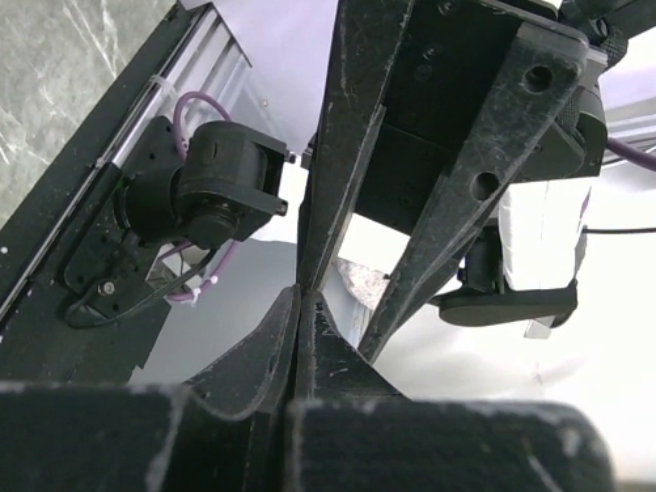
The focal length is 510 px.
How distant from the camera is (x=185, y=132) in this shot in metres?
0.531

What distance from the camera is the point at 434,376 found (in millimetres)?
1460

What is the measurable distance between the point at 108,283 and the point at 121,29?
243mm

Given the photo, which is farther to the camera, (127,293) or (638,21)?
(127,293)

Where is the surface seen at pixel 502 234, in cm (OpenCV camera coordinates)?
(13.3, -0.9, 39.3)

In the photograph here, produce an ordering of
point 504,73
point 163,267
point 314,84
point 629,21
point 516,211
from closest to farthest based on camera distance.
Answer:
point 504,73
point 629,21
point 516,211
point 163,267
point 314,84

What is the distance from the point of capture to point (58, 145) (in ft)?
1.311

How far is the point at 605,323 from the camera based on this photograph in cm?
116.3

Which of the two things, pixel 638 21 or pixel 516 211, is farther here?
pixel 516 211

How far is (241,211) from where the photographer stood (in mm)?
380

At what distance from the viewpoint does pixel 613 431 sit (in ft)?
5.058

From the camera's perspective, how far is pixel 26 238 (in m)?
0.372

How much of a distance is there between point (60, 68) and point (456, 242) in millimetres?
386

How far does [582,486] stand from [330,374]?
0.058 m

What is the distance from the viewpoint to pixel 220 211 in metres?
0.377

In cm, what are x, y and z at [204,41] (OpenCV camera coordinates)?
(-14.3, -23.9, 59.1)

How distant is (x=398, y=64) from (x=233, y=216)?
243 mm

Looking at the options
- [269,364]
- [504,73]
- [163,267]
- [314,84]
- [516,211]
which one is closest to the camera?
[269,364]

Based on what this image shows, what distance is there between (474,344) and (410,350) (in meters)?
0.169

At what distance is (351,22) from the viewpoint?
0.477 ft

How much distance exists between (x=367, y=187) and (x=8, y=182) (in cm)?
29.2

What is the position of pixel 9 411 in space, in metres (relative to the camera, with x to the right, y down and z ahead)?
(-0.021, 0.011, 0.033)

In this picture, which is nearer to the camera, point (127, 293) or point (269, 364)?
point (269, 364)
